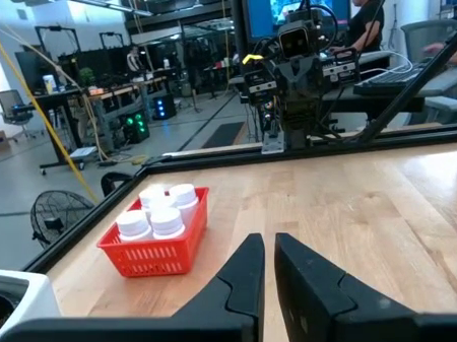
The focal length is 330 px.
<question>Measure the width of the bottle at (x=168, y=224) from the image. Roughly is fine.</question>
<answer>0.04m.</answer>
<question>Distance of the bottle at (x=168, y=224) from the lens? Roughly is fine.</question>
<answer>0.39m.</answer>
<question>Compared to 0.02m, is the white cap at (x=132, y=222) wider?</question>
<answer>Yes.</answer>
